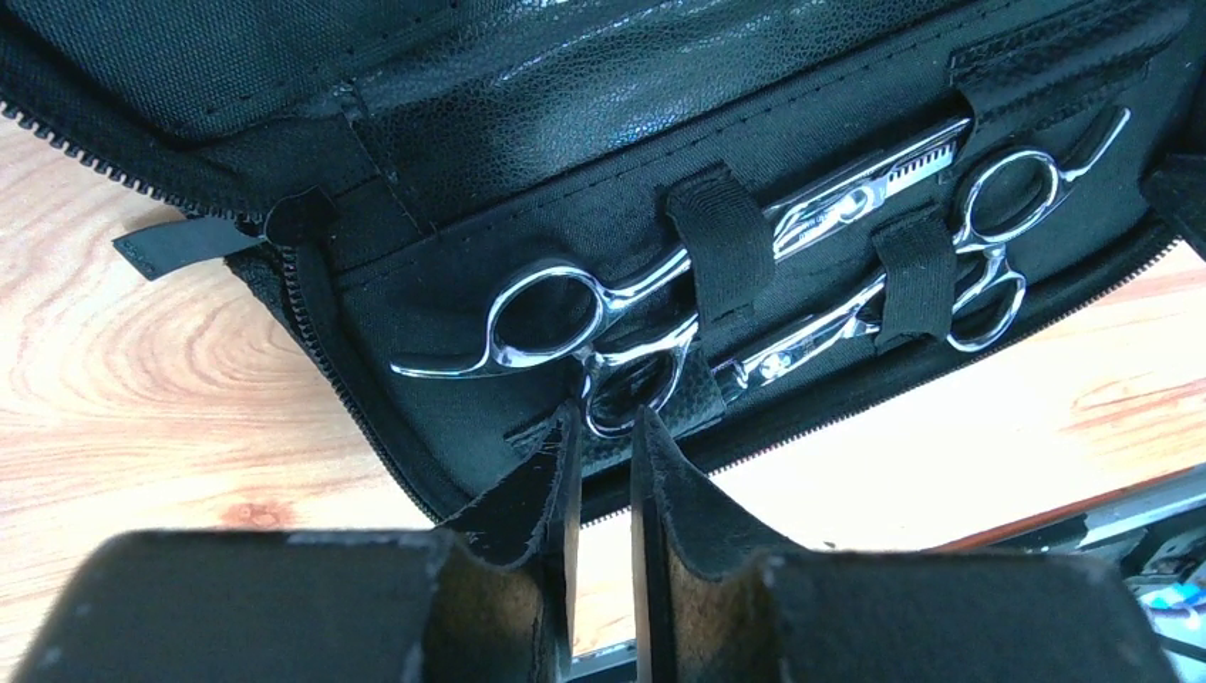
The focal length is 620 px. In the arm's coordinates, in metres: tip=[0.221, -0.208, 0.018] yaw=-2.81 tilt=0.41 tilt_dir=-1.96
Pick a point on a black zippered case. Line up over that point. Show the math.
Black zippered case: at (396, 148)
Where the gripper would land: (603, 409)
Gap right in the picture ≈ -0.037 m
Gap up in the picture ≈ 0.067 m
Picture right, in the arm's axes = (cos(yaw), sin(yaw)) = (cos(-2.81), sin(-2.81)) = (-0.946, -0.326)
Picture up, in the arm's axes = (-sin(yaw), cos(yaw)) = (0.326, -0.946)
Move = gap right × picture right + gap up × picture up = -0.037 × (-0.946, -0.326) + 0.067 × (0.326, -0.946) = (0.057, -0.051) m
Goal = tip + move = (0.221, -0.208) + (0.057, -0.051) = (0.278, -0.259) m
Distance to move = √(0.057² + (-0.051)²) = 0.076 m
Lined up to begin with (within 0.02 m)? 0.076 ≥ 0.02, so no
